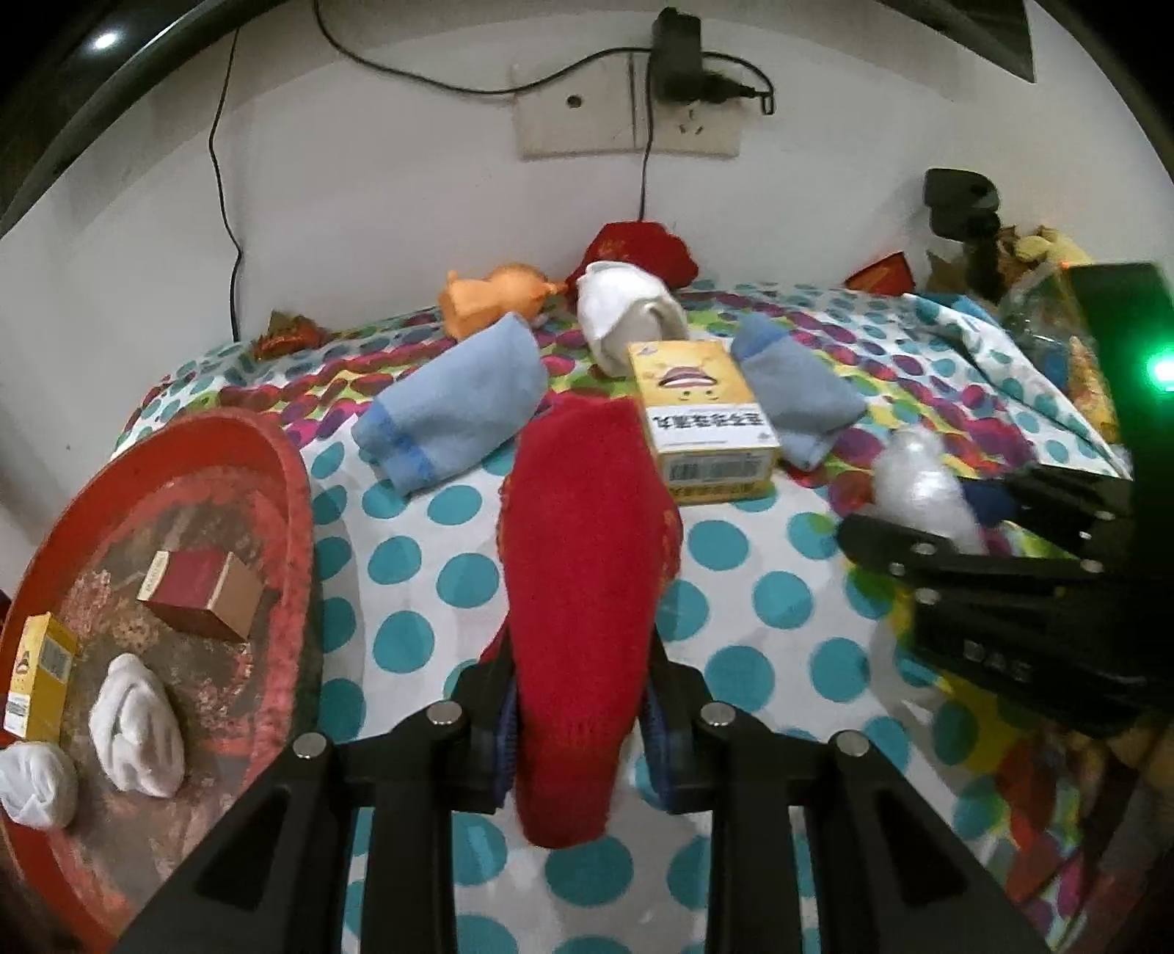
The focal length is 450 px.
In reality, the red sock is 0.03 meters wide.
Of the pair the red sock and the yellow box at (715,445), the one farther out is the yellow box.
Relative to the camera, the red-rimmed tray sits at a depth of 0.21 meters.
